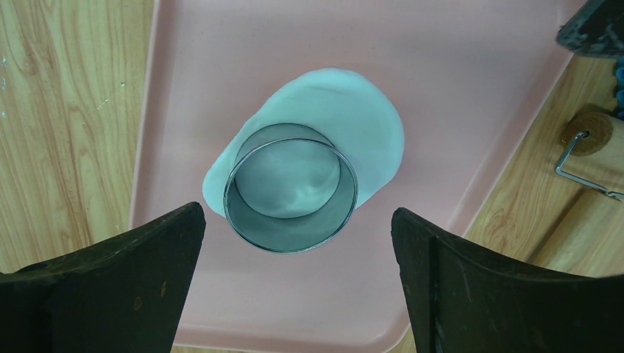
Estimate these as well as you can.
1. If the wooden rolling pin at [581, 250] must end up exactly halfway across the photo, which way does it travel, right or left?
left
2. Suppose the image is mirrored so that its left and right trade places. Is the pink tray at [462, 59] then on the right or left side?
left
